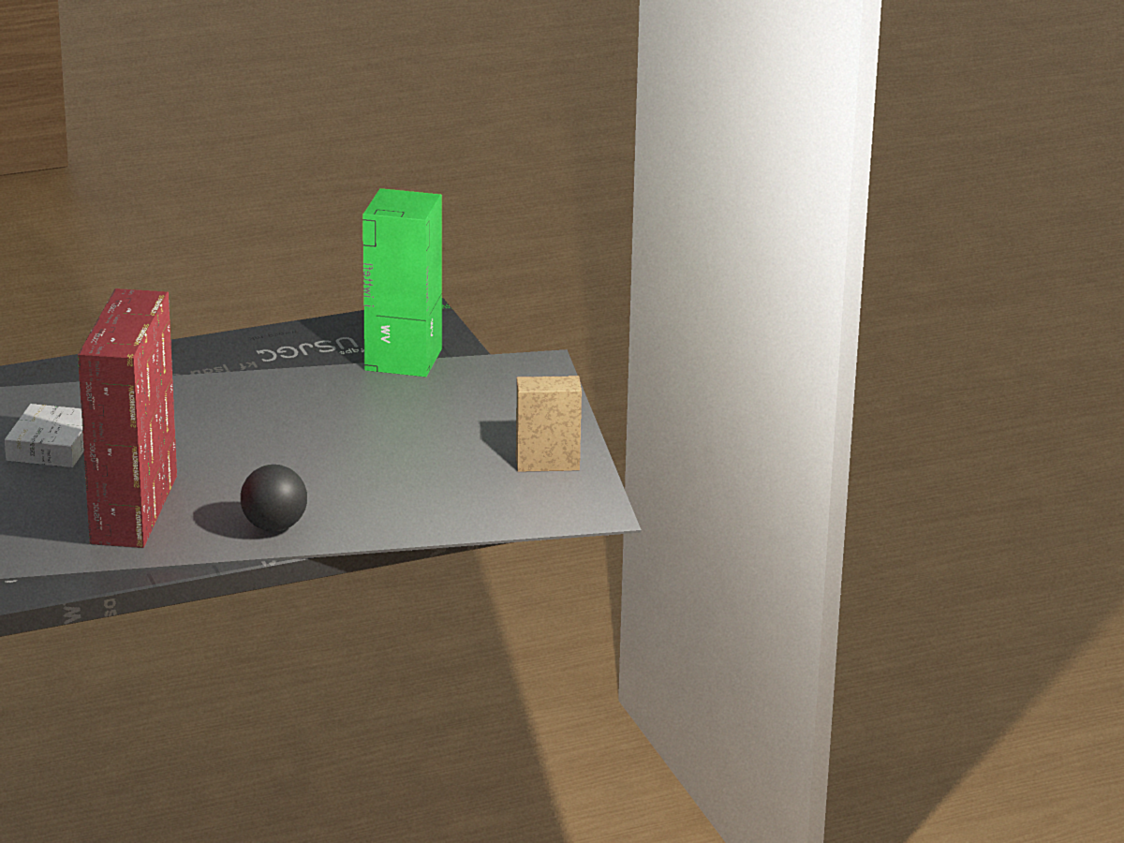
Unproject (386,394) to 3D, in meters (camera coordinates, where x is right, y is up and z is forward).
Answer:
(-0.190, 0.029, 3.333)

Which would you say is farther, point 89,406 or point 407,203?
point 407,203

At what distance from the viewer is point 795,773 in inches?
135.07

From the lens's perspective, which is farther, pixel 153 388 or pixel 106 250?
pixel 106 250

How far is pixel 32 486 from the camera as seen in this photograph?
313.9 centimetres

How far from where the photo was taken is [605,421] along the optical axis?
461.1 cm

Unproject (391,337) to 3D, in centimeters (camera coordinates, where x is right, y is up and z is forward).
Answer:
(-18.5, 9.1, 335.7)

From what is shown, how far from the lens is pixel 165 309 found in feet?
10.03

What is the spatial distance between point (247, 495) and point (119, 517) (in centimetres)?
12.7

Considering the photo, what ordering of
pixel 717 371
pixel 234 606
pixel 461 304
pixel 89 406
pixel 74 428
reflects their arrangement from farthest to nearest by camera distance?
pixel 461 304, pixel 234 606, pixel 717 371, pixel 74 428, pixel 89 406

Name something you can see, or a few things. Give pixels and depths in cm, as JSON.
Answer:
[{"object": "ball", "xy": [273, 497], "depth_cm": 302.5}]

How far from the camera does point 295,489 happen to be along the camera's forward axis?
9.960ft

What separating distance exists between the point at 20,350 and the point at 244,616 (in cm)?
88.7

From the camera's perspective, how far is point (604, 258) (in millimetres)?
5127

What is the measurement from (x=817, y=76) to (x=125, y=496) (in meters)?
0.81

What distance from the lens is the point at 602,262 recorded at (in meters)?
5.11

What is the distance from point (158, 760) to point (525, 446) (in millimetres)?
872

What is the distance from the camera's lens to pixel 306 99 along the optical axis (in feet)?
18.80
